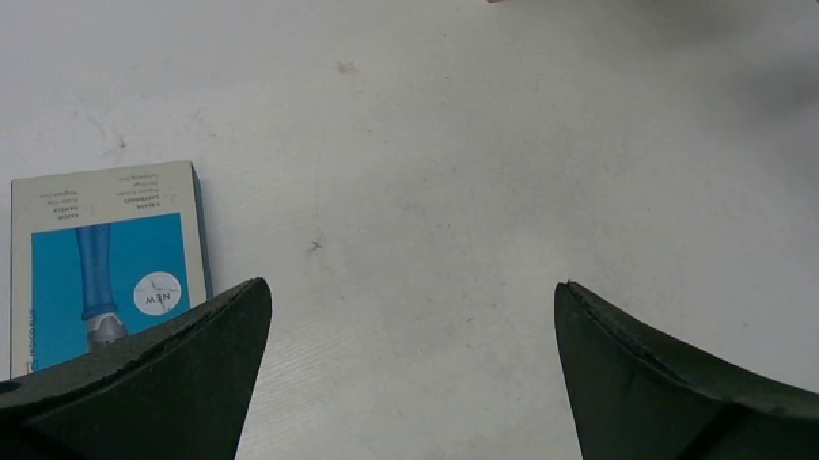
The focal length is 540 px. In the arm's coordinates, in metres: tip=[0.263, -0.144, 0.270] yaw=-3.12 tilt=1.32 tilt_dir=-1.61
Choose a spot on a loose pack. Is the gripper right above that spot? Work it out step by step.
Loose pack: pixel (102, 255)
Going straight down, the gripper lands at: (347, 397)
Offset right in the image ≈ -0.167 m
Offset up in the image ≈ 0.076 m
Image right, in the arm's axes = (cos(yaw), sin(yaw)) = (cos(-3.12), sin(-3.12)) = (-1.000, -0.022)
Image up, in the arm's axes = (-sin(yaw), cos(yaw)) = (0.022, -1.000)
Move = offset right × image right + offset up × image up = -0.167 × (-1.000, -0.022) + 0.076 × (0.022, -1.000) = (0.169, -0.072) m
Target = tip + move = (0.263, -0.144) + (0.169, -0.072) = (0.432, -0.216) m
Length of the move = √(0.169² + (-0.072)²) = 0.184 m
Lined up (within 0.02 m)? 0.184 ≥ 0.02, so no
